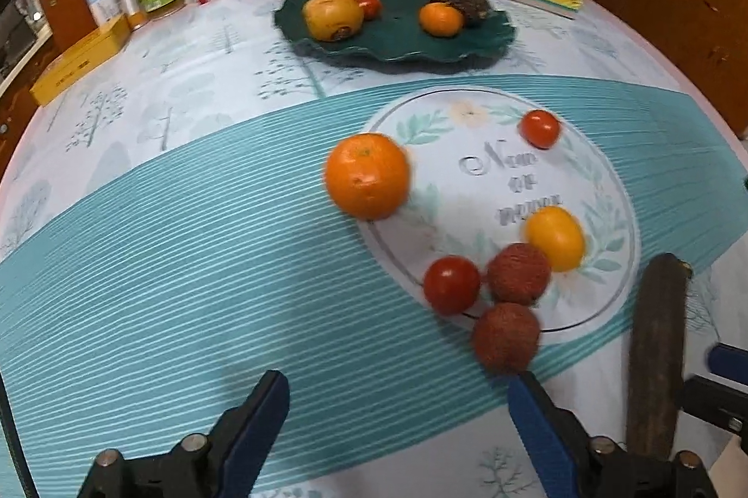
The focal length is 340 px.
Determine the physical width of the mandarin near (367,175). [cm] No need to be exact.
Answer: 4 cm
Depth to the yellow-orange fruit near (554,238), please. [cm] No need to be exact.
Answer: 15 cm
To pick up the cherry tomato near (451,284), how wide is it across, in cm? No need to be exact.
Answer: 3 cm
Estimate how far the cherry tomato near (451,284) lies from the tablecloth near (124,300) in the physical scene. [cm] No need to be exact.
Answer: 18 cm
